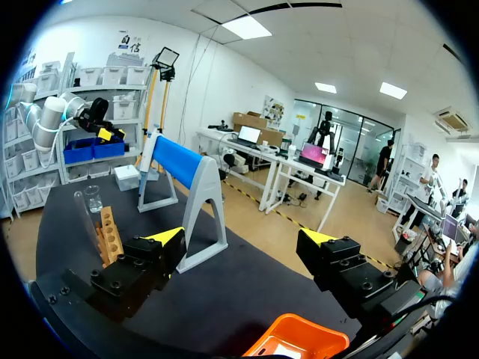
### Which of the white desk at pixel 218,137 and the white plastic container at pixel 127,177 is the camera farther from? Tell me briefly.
The white desk, I'd say.

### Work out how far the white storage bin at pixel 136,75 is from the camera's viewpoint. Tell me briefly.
Roughly 1242 mm from the viewpoint.

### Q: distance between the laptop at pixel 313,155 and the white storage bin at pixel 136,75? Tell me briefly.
About 2398 mm, straight-line.

